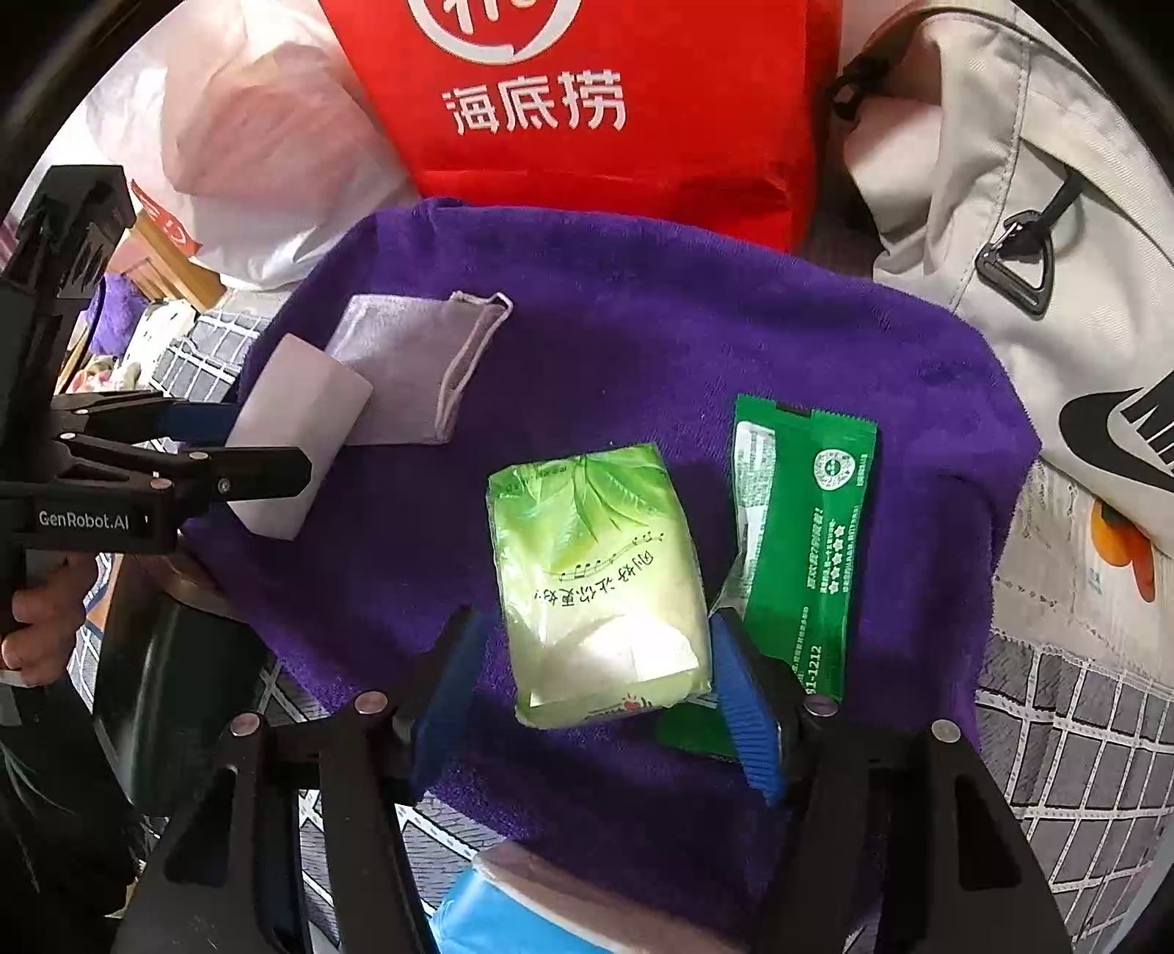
Prompt: Is the 3 centimetres finger gap too small to fit the light green tissue pack? Answer yes or no.
Response: yes

Prompt: Direction in the image for moving the dark green sachet to the purple towel at (660, 331)? Answer up or down.
Response: up

Prompt: Identify the direction, left or right, in which the dark green sachet must move to be horizontally centred in the picture.
Response: left

